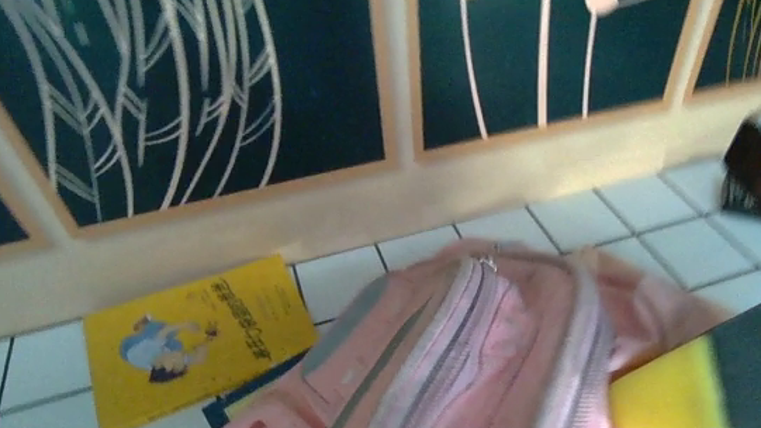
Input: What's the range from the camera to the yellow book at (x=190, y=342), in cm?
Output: 55.3 cm
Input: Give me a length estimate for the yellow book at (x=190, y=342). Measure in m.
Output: 0.210 m
